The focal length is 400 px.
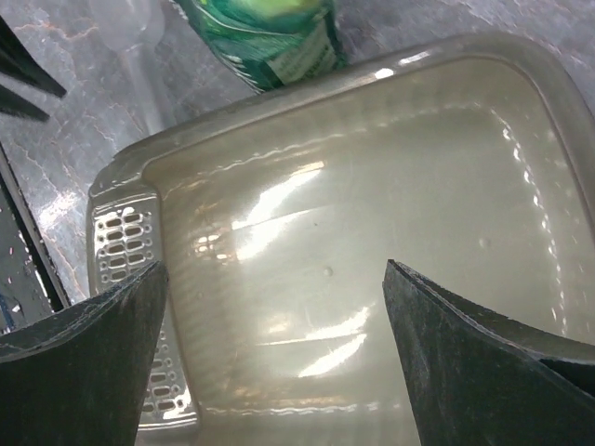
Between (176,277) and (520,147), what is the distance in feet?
0.972

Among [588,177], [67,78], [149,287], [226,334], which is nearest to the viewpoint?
[149,287]

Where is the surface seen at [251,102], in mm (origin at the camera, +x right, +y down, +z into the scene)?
(-30, -78, 260)

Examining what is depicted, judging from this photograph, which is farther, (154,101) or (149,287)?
(154,101)

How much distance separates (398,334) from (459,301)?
1.27 inches

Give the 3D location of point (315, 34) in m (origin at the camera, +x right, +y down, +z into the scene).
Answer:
(0.012, -0.122, 0.259)

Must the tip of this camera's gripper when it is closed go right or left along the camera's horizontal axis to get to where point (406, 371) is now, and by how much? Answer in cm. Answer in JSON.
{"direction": "right", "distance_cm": 4.3}

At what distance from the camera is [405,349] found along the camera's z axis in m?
0.126

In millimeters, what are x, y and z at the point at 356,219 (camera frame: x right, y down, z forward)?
(47, -3, 322)

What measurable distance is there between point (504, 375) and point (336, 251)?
253 millimetres

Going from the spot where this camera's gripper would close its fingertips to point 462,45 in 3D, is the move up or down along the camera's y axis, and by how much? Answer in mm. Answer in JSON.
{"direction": "up", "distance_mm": 109}

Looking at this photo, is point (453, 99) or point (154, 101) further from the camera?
point (154, 101)

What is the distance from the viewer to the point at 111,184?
292mm

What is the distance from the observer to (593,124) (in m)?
0.196

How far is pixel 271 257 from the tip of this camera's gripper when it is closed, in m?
0.192

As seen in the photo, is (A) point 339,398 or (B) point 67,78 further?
(B) point 67,78

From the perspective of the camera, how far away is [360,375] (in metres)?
0.315

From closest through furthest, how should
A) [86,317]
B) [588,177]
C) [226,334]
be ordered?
[86,317], [588,177], [226,334]

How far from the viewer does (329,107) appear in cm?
26.8

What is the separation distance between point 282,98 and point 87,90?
26.8cm

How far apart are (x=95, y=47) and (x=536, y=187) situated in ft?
1.403

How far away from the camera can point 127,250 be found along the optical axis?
29.7 centimetres

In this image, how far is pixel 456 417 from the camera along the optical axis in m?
0.091

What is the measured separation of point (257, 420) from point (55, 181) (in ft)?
1.041

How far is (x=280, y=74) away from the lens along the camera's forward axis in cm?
27.0

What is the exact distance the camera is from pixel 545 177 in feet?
0.909

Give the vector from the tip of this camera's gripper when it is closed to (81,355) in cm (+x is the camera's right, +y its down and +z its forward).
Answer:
(-3.7, 1.0, -6.6)
